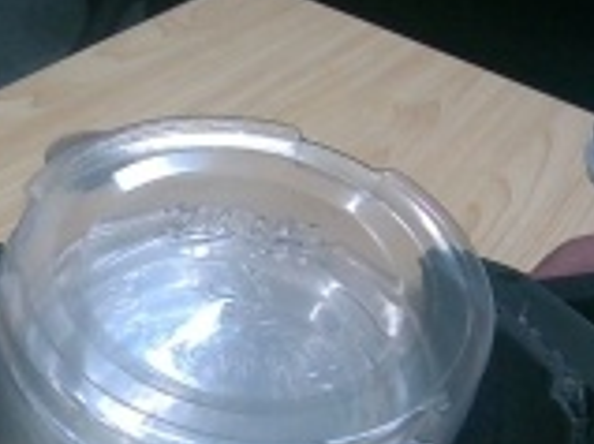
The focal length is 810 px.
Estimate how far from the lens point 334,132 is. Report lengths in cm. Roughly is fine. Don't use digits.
Forty-eight centimetres.

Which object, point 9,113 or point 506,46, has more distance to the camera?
Point 506,46.

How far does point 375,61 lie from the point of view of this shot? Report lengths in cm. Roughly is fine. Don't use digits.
Fifty-five centimetres.

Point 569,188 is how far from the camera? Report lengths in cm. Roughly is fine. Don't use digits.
Forty-seven centimetres.

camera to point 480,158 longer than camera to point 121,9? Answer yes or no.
No.

